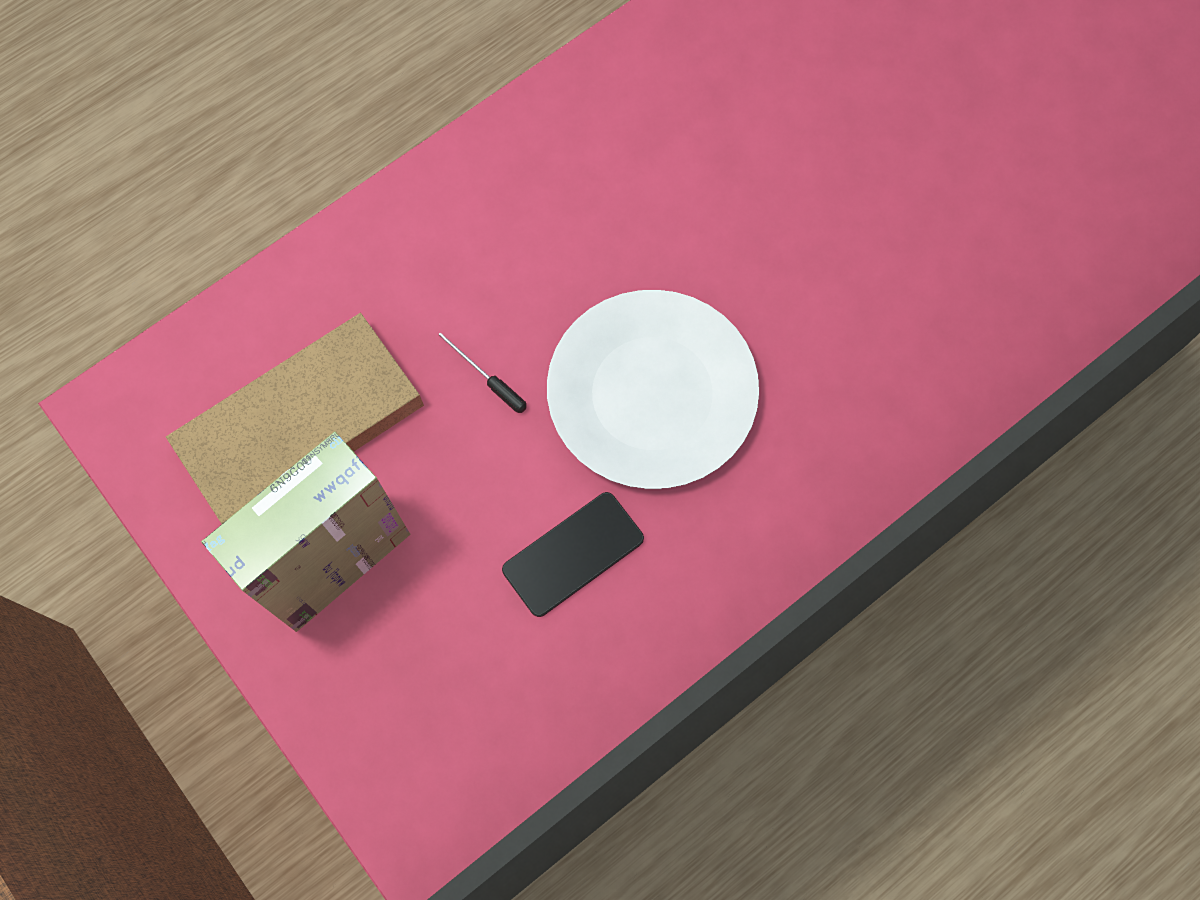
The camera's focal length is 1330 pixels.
Estimate how far from the lens pixel (844, 510) is.
148 centimetres

The screwdriver @ (495, 384) is how far from the camera?
152 centimetres

Length of the straight line joining the phone @ (572, 554) and the box @ (309, 534)?
32 centimetres

How far off is the phone @ (572, 554) from whoever took this picture?
146 centimetres

What's the depth of the box @ (309, 534) in this frame?
125 centimetres

